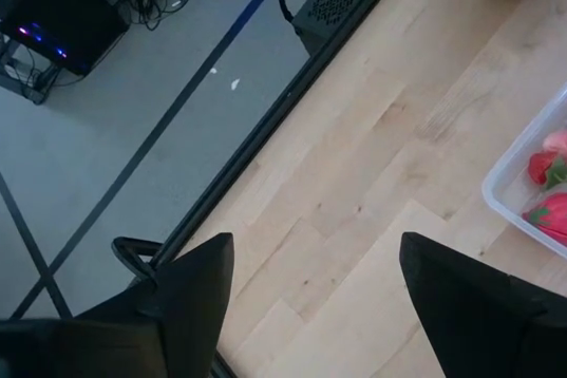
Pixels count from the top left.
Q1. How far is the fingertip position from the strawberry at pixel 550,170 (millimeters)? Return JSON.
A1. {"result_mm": 321}

